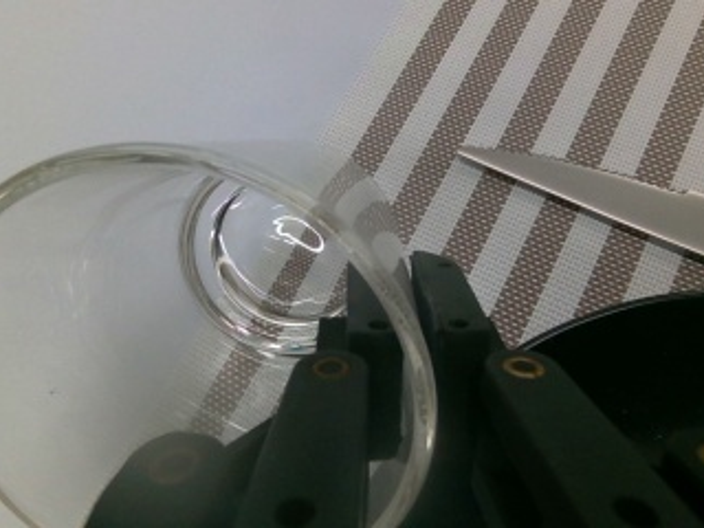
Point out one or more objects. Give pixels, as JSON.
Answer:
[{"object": "clear glass", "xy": [166, 331]}]

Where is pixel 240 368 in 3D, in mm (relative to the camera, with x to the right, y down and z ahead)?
(-34, 32, 146)

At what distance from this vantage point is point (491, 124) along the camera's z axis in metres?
0.172

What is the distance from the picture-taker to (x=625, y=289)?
14.9 cm

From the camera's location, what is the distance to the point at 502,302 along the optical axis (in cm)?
15.3

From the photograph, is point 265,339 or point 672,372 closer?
point 672,372

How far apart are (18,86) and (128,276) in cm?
11.4

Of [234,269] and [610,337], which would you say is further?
[234,269]

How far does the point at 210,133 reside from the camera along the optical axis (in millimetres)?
187

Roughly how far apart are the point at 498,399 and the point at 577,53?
16.0cm

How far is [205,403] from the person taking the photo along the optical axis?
0.143 metres

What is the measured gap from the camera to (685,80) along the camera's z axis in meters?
0.167

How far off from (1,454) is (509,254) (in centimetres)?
17.2

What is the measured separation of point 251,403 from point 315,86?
0.120 m

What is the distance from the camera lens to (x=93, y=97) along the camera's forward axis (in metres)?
0.200

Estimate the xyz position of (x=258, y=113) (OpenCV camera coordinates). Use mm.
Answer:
(-36, -59, 187)

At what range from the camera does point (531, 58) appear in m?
0.178

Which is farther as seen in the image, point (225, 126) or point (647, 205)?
point (225, 126)
